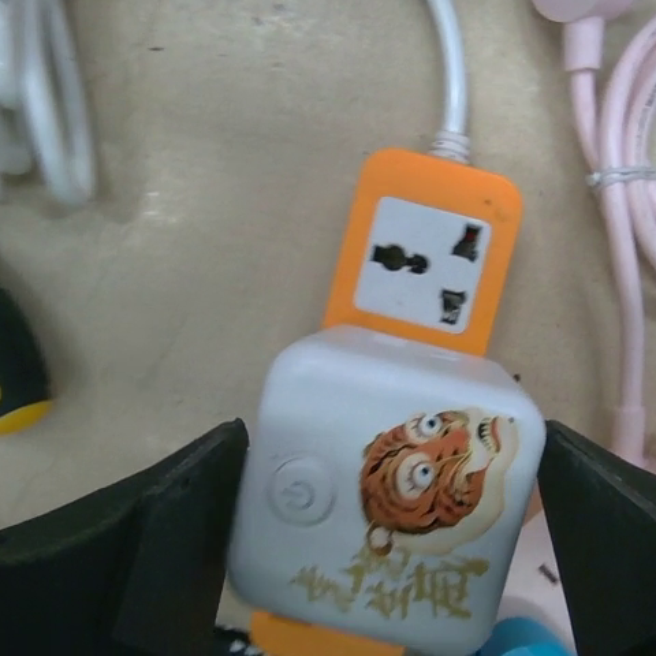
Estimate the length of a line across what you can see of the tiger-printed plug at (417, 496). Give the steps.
Physical size ≈ 5.4 cm
Edge pixels: (249, 454), (522, 522)
Size in pixels = √((522 − 249)² + (522 − 454)²) = 281 px
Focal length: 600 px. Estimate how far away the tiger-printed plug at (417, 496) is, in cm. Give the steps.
Distance = focal length × physical size / size in pixels = 600 × 5.4 / 281 = 11.5 cm
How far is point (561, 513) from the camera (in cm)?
12.9
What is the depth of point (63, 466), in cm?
20.8
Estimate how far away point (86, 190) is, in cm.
18.9
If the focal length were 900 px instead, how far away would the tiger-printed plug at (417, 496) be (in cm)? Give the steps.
Distance = focal length × physical size / size in pixels = 900 × 5.4 / 281 = 17.3 cm
